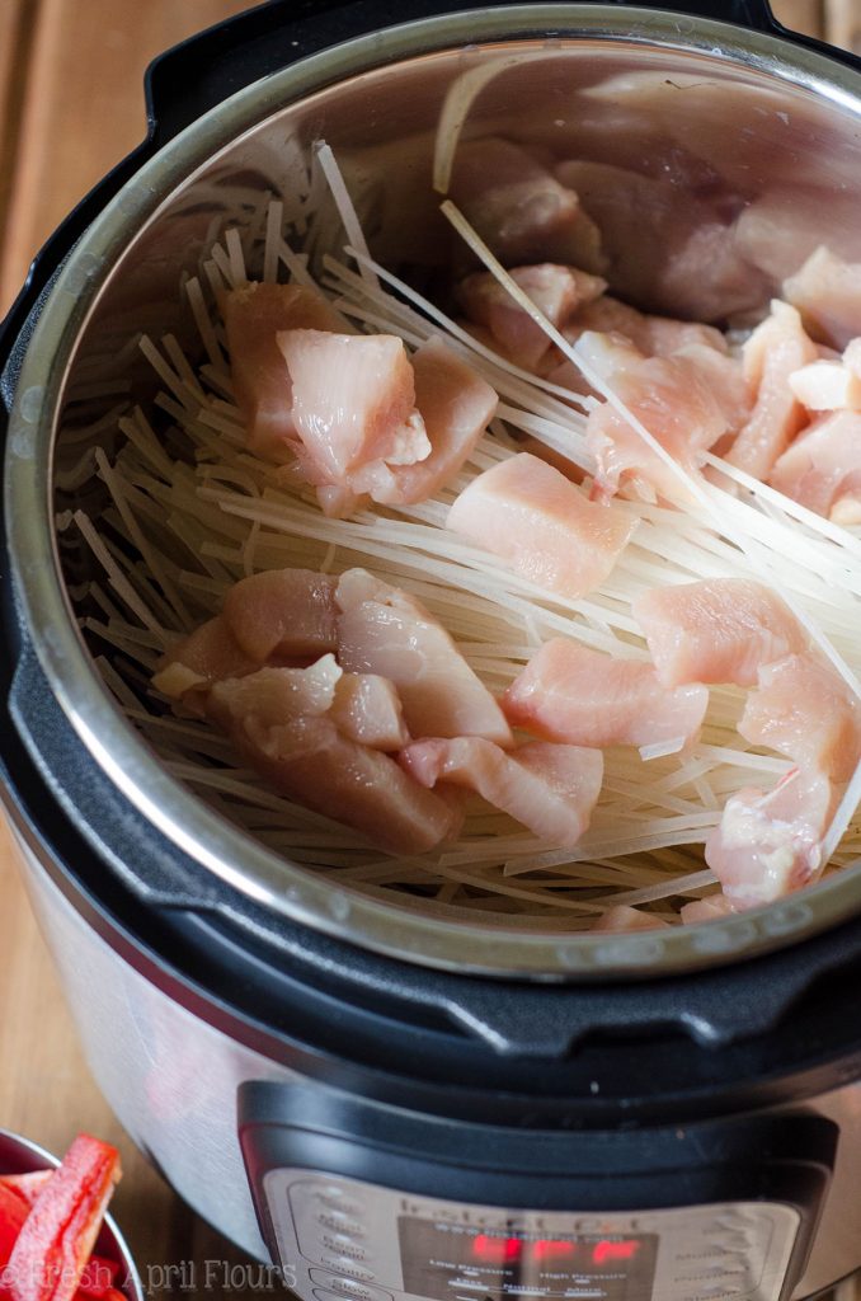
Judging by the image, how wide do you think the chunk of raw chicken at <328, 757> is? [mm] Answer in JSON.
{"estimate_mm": 33}
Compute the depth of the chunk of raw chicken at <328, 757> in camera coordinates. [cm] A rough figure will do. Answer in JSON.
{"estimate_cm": 47}
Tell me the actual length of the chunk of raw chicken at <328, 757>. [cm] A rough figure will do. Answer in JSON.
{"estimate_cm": 6}
